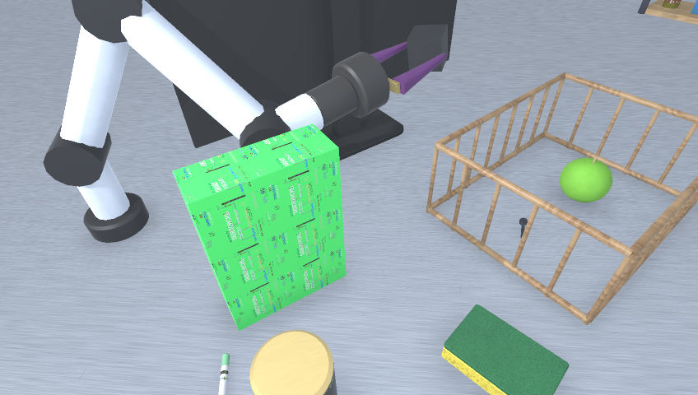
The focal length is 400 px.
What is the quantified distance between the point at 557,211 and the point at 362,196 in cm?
31.5

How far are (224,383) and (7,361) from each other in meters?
0.27

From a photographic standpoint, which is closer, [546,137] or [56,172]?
[56,172]

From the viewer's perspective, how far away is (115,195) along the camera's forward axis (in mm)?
597

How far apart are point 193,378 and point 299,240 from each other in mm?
198

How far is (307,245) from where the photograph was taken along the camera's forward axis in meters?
0.48

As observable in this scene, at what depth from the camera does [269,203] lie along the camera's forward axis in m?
0.41

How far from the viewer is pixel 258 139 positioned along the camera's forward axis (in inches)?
17.98

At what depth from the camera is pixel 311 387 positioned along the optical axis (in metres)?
0.34

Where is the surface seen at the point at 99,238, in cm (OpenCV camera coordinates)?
(-38.1, 6.2, 61.1)

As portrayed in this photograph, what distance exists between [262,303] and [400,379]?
185mm

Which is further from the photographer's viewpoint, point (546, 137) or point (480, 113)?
point (480, 113)

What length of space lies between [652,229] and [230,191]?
0.44 meters

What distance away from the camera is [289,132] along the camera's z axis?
0.44 meters

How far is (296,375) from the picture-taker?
1.132 feet

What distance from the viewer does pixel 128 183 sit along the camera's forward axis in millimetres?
731

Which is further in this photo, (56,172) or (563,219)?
(56,172)

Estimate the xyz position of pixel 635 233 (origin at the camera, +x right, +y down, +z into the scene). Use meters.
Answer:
(0.430, 0.054, 0.602)

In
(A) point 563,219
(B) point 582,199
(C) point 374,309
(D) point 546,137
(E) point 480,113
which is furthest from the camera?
(E) point 480,113

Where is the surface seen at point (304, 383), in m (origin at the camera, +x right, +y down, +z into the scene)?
(-0.038, 0.158, 0.340)

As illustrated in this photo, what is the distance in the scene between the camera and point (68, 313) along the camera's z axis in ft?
1.73

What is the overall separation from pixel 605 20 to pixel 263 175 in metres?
1.40

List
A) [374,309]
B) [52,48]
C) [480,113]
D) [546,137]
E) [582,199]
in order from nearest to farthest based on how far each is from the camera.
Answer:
[374,309] → [582,199] → [546,137] → [480,113] → [52,48]
